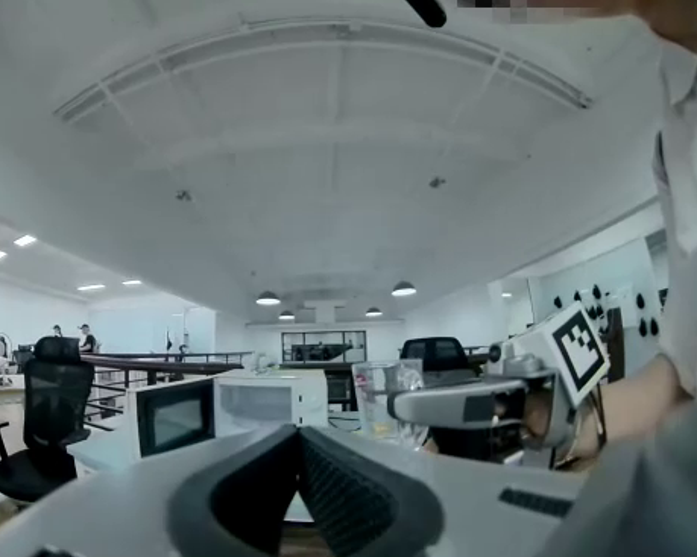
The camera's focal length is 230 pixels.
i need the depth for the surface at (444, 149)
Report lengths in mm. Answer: Approximately 3107 mm
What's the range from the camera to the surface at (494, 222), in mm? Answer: Approximately 3934 mm
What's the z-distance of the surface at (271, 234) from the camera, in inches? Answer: Approximately 184.2 in
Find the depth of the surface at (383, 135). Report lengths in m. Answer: Approximately 2.857 m
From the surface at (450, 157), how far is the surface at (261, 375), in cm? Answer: Approximately 380.8 cm
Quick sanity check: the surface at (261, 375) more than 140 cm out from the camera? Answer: No
